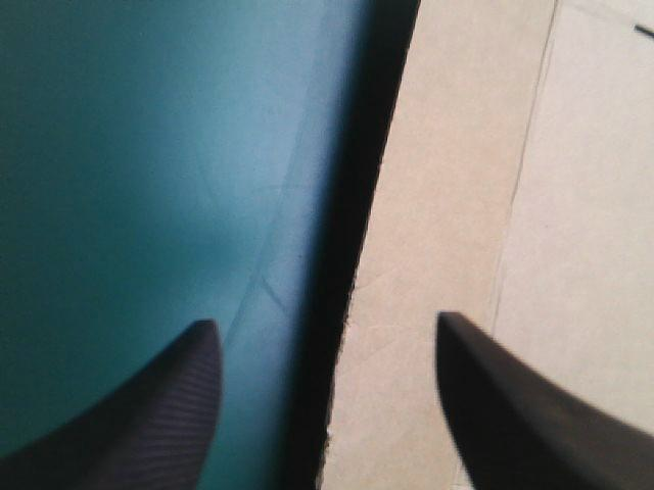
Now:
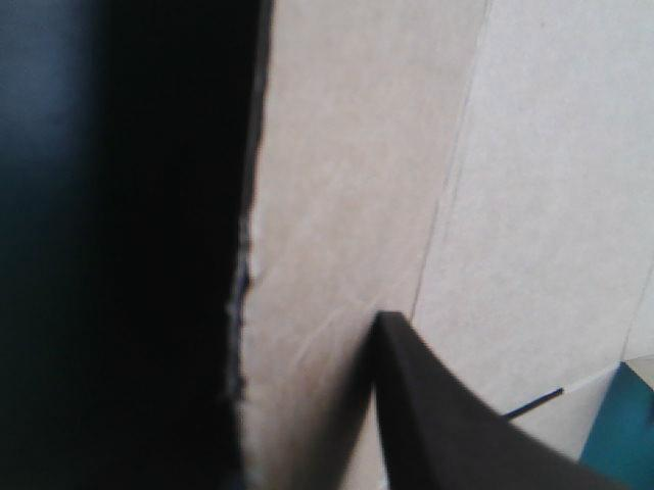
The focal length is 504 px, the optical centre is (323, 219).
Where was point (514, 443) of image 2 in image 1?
on the gripper
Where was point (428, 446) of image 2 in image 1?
on the gripper
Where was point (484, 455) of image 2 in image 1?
on the gripper
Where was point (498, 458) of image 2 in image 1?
on the gripper
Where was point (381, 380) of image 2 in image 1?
on the gripper
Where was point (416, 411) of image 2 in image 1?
on the gripper
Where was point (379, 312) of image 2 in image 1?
moved
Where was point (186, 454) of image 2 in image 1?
on the gripper
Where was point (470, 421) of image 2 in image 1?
on the gripper
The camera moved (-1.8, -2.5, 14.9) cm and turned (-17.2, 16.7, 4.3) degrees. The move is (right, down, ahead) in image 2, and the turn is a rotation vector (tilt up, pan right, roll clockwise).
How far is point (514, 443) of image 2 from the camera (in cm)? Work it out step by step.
Same point in image 1: it moves with the camera, so can't triangulate
Estimated depth ≈ 6.7 cm
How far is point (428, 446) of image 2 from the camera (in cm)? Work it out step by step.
Same point in image 1: it moves with the camera, so can't triangulate
Estimated depth ≈ 6.8 cm
